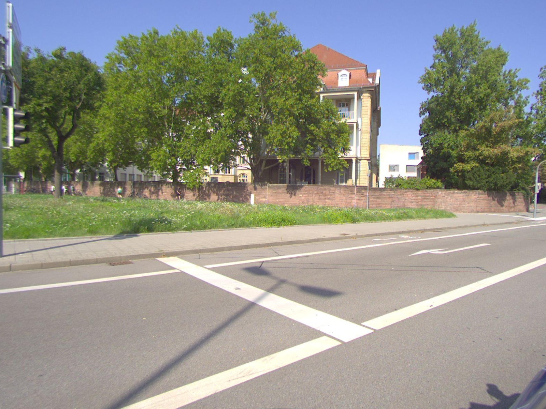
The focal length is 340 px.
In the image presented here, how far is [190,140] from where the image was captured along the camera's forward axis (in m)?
34.5

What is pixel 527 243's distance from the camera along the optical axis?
11610 mm

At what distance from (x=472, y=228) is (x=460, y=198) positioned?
1848 centimetres

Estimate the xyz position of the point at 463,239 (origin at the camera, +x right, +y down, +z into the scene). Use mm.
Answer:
(7239, 1277, 12691)

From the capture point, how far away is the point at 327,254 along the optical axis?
8.99m

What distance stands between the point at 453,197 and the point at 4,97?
35585mm

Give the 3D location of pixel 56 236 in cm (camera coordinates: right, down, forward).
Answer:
(-614, 88, 976)

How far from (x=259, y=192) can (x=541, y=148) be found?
27847 millimetres

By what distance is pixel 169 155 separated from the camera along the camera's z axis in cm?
3726

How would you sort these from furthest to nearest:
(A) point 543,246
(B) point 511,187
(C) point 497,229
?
(B) point 511,187, (C) point 497,229, (A) point 543,246

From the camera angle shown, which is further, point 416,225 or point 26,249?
point 416,225

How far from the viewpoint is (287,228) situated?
14.0 metres

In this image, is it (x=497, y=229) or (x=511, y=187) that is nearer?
(x=497, y=229)

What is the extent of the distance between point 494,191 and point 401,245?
31243 millimetres

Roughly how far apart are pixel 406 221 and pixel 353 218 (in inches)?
146

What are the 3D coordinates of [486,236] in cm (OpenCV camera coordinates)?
(893, 128, 1401)

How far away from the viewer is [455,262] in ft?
26.3

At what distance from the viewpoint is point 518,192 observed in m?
37.6

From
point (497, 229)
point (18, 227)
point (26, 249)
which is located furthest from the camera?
point (497, 229)

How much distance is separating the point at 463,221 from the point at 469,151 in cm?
1998

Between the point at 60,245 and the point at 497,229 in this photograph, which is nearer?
the point at 60,245

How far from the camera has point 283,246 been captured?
34.7 feet

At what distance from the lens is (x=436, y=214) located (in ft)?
76.3
